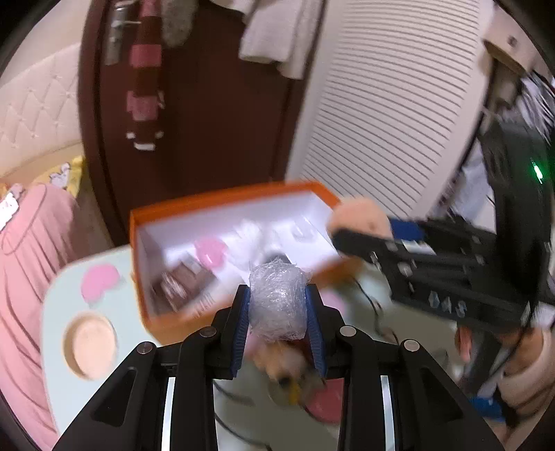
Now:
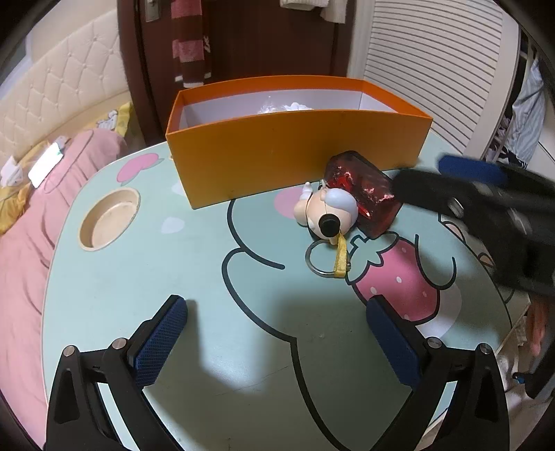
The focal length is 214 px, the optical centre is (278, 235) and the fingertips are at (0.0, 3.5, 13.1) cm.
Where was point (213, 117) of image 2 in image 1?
[169, 241]
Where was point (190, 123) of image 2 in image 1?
[148, 251]
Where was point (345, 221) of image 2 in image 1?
[296, 374]
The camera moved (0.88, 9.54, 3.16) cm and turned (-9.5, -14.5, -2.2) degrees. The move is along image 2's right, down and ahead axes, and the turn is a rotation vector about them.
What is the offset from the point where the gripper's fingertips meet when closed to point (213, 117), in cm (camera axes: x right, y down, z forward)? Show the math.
In image 1: (169, 241)
Lens distortion: too large to triangulate
Depth ≈ 21.1 cm
Right of the camera ≈ -7.4 cm
Down from the camera ≈ -13.6 cm
Offset = (right, down, depth) − fingertips = (-7.4, -13.6, 21.1) − (0.0, 3.5, 13.1) = (-7.4, -17.1, 8.0) cm
Between the fingers? no
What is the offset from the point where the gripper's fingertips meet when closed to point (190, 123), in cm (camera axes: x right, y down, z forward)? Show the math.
In image 1: (148, 251)
Lens distortion: too large to triangulate
Depth ≈ 20.5 cm
Right of the camera ≈ -9.9 cm
Down from the camera ≈ -12.7 cm
Offset = (right, down, depth) − fingertips = (-9.9, -12.7, 20.5) − (0.0, 3.5, 13.1) = (-9.9, -16.2, 7.4) cm
Between the fingers? no
